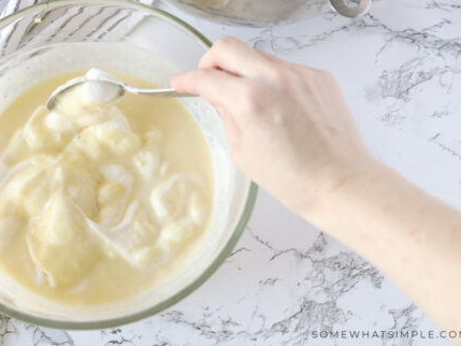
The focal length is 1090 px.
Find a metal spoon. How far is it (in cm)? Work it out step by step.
Position in the image: (118, 89)
Edge pixels: (55, 89), (193, 95)
Size in the image = √((193 - 55)² + (95 - 89)²) = 138 px
Physical size ≈ 9.6 cm
Distance = focal length · physical size / size in the image = 1090 · 9.6 / 138 = 75.8 cm
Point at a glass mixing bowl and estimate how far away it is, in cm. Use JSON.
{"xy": [26, 68], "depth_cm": 79.6}
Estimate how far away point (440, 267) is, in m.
0.609
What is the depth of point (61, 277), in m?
0.712
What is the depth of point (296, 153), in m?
0.629
